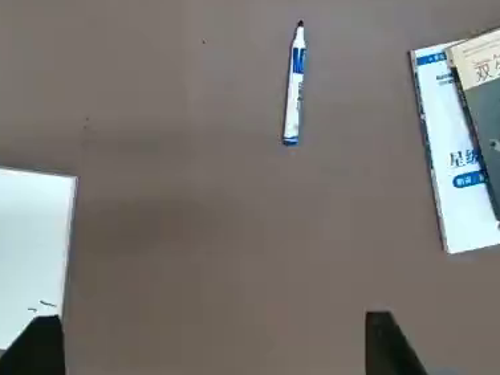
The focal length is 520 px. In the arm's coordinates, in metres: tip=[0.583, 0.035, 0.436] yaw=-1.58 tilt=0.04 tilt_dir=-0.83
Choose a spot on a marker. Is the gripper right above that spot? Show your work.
Marker: pixel (300, 48)
Going straight down, the gripper lands at: (230, 150)
Error right in the image ≈ 0.078 m
Error up in the image ≈ 0.113 m
Image right, in the arm's axes = (cos(yaw), sin(yaw)) = (cos(-1.58), sin(-1.58)) = (-0.009, -1.000)
Image up, in the arm's axes = (-sin(yaw), cos(yaw)) = (1.000, -0.009)
Move = error right · image right + error up · image up = 0.078 · (-0.009, -1.000) + 0.113 · (1.000, -0.009) = (0.112, -0.079) m
Target = tip + move = (0.583, 0.035) + (0.112, -0.079) = (0.695, -0.044) m
Distance to move = √(0.112² + (-0.079)²) = 0.137 m
Lined up (within 0.02 m)? 0.137 ≥ 0.02, so no
